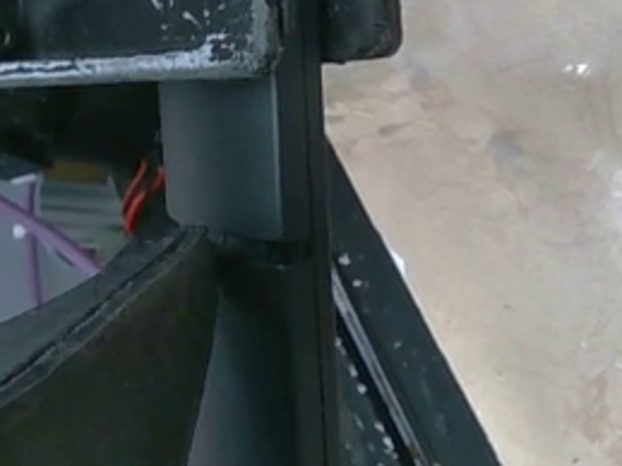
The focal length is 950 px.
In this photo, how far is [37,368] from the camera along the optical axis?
94 millimetres

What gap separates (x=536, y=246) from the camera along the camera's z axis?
363 mm

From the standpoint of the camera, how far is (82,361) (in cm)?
10.1

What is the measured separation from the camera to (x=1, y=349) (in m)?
0.101

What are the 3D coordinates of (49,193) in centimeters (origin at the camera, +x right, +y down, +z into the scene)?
(-14.3, -2.4, 55.2)

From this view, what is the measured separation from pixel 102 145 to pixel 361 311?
0.151 m

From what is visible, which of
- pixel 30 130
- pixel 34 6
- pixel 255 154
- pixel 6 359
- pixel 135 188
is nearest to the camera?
pixel 6 359

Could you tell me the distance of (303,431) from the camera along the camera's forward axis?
0.499 feet

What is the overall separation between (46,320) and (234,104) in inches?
2.01

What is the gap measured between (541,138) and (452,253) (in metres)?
0.061

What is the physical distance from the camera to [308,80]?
14.2cm

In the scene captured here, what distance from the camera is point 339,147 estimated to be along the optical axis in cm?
43.2

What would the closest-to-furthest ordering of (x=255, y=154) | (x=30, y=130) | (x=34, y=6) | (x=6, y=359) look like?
(x=6, y=359)
(x=255, y=154)
(x=34, y=6)
(x=30, y=130)

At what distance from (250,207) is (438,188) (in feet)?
0.835

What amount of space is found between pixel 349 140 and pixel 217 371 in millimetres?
278

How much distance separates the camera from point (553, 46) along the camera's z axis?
1.186ft

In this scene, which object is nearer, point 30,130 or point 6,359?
point 6,359

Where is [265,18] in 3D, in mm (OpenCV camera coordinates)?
(-6, -29, 126)

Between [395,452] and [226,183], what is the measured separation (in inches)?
10.73

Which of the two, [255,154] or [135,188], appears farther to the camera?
[135,188]

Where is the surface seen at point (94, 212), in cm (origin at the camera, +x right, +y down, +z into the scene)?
(-11.2, -1.2, 52.6)

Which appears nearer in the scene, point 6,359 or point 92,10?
point 6,359

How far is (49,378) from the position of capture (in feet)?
0.308
